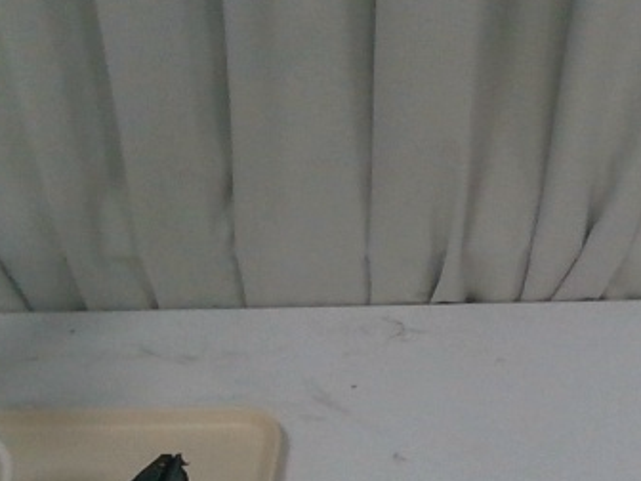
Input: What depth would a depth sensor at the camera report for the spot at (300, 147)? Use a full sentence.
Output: The depth of the spot at (300, 147) is 0.534 metres.
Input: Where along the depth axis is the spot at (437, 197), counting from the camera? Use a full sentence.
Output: From the viewpoint of this photo, the spot at (437, 197) is 0.545 metres away.
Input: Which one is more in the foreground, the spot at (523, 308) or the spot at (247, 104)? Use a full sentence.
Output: The spot at (523, 308) and the spot at (247, 104) differ in depth, and the closer of them is the spot at (247, 104).
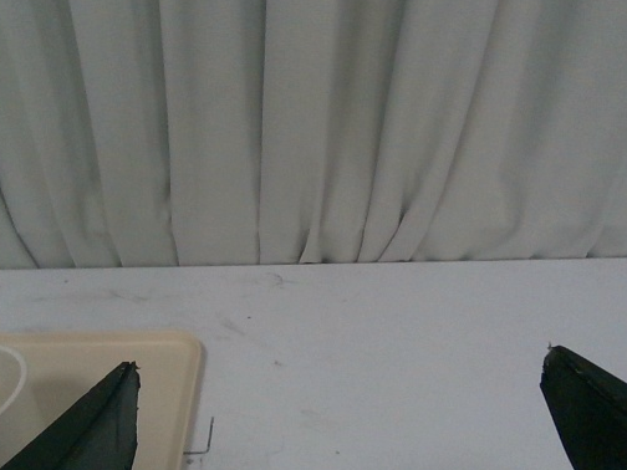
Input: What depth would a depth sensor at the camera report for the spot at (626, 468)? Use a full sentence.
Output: The depth of the spot at (626, 468) is 0.081 metres.
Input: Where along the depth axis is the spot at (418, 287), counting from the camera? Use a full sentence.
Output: From the viewpoint of this photo, the spot at (418, 287) is 0.588 metres away.
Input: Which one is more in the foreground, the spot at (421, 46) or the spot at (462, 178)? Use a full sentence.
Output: The spot at (421, 46) and the spot at (462, 178) differ in depth, and the closer of them is the spot at (421, 46).
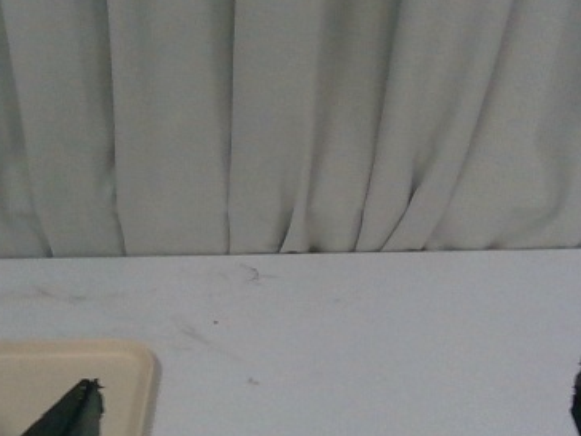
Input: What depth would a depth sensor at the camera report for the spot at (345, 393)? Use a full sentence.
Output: The depth of the spot at (345, 393) is 0.463 metres.
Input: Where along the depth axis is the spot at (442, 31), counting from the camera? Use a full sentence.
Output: From the viewpoint of this photo, the spot at (442, 31) is 0.488 metres away.
